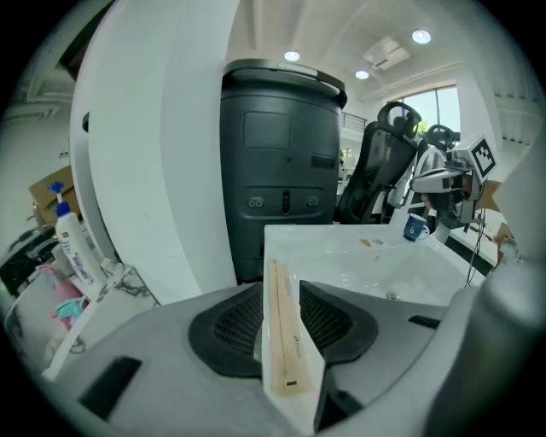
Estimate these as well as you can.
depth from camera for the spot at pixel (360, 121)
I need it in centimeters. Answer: 420 centimeters.
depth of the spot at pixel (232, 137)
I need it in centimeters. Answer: 37 centimeters.
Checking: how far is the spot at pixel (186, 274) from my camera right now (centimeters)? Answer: 20 centimeters.
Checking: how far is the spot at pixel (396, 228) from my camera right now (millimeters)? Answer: 341 millimeters.
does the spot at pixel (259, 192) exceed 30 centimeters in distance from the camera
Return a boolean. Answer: True
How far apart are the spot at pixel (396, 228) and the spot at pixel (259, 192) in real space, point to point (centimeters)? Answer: 49 centimeters.
